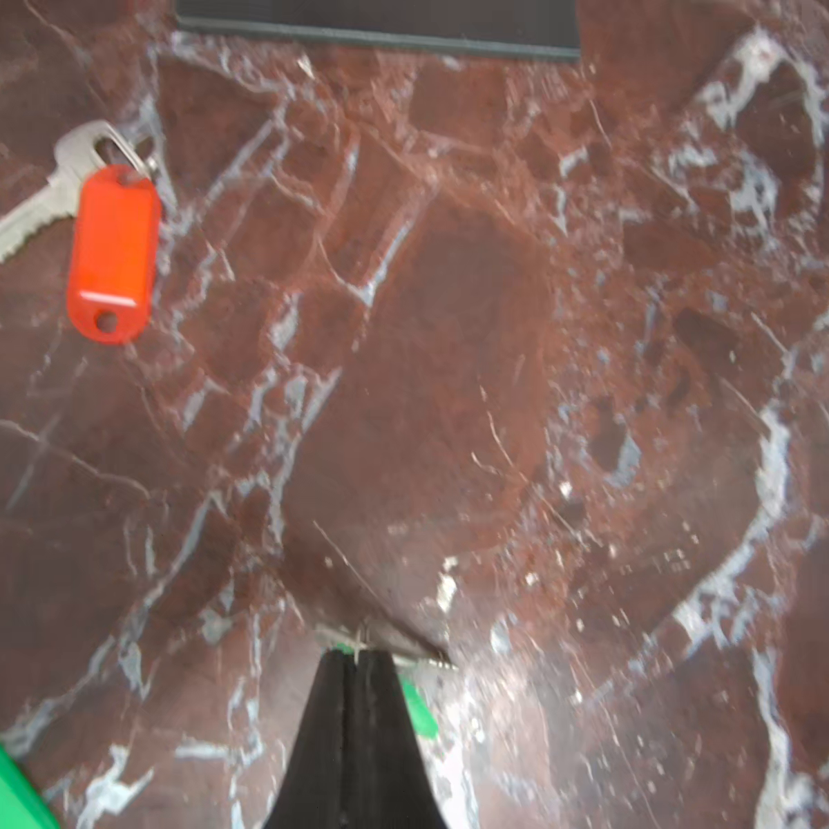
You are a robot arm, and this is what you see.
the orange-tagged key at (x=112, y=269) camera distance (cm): 13.4
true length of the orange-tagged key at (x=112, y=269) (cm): 5.0
